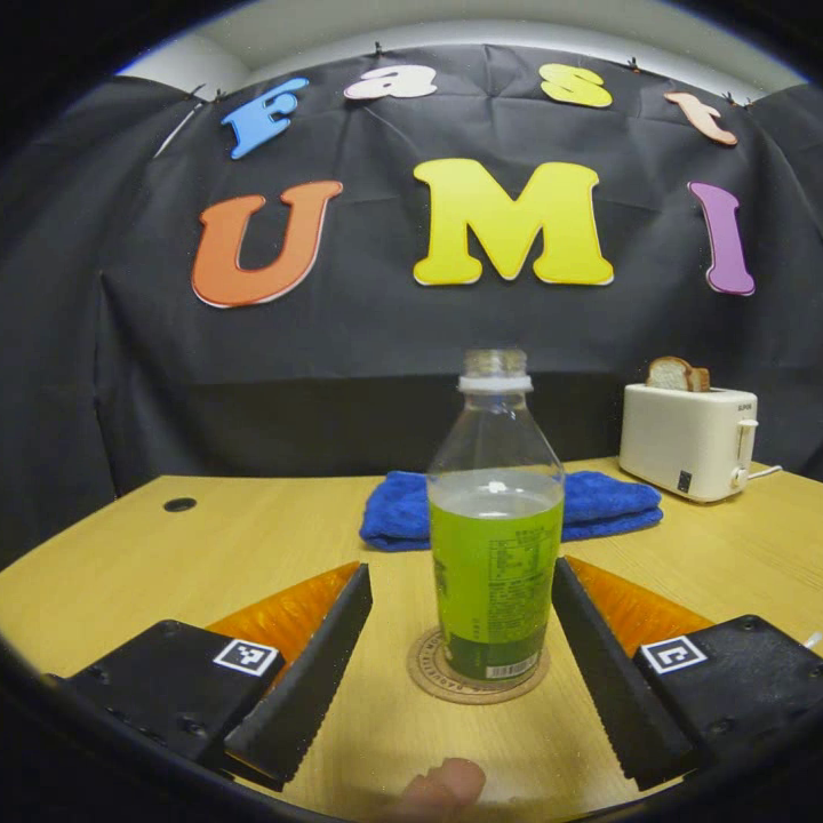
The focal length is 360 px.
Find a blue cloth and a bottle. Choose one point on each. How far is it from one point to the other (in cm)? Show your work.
Blue cloth: pixel (610, 506), depth: about 34.8 cm
Bottle: pixel (493, 478), depth: about 12.7 cm
Offset in the image plane: about 16.7 cm
Depth offset = 34.8 - 12.7 = 22.1 cm
Straight-line distance = sqrt(offset in the image plane^2 + depth offset^2) = sqrt(16.7^2 + 22.1^2) = 27.7 cm
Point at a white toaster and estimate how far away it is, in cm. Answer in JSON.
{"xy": [686, 447], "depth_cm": 40.9}
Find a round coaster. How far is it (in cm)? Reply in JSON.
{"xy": [432, 676], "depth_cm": 16.6}
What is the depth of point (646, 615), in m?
0.091
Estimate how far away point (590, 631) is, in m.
0.094
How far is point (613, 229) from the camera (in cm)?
52.3
